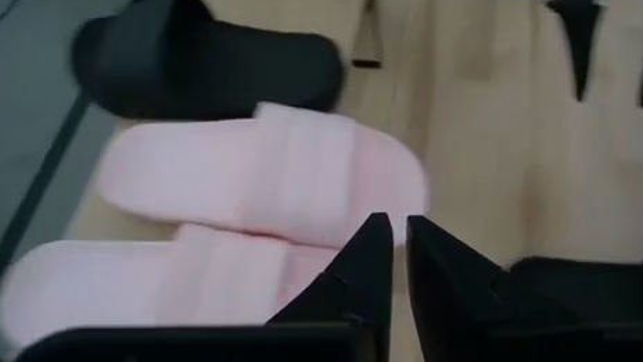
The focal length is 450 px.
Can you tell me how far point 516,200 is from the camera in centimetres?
47.4

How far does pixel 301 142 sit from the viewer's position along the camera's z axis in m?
0.32

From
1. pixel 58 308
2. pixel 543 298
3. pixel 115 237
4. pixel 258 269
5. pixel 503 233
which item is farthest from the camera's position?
pixel 503 233

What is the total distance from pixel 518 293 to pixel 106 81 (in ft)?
1.27

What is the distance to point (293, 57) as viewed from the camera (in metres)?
0.38

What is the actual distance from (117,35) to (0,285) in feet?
5.05

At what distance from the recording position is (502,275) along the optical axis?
0.07m

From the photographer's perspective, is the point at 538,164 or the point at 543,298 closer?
the point at 543,298

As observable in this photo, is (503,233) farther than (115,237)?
Yes

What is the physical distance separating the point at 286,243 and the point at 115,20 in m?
0.25

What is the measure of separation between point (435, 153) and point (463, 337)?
0.46m

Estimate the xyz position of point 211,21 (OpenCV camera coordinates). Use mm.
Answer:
(-97, -141, 399)

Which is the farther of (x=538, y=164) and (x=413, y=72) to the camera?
(x=413, y=72)

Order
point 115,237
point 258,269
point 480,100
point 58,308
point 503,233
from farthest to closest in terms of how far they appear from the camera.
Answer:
1. point 480,100
2. point 503,233
3. point 115,237
4. point 58,308
5. point 258,269

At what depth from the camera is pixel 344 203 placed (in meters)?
0.29

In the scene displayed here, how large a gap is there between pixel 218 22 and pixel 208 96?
0.07 metres

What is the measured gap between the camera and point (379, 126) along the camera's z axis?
0.54 m

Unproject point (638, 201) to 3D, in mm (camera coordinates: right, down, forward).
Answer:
(336, 23, 448)

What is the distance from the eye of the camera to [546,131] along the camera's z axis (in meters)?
0.50

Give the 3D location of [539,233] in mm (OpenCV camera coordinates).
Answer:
(229, 55, 455)

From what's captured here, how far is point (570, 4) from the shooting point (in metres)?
0.29

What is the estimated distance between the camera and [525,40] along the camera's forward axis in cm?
55.2

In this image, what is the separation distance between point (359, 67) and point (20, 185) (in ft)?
5.29
